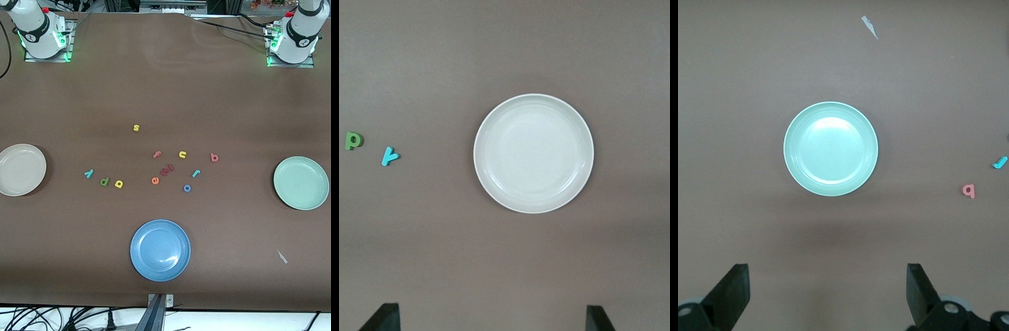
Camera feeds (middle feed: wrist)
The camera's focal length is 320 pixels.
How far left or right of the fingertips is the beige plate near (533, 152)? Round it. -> right 4 centimetres
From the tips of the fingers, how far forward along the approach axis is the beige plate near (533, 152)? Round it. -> approx. 39 centimetres
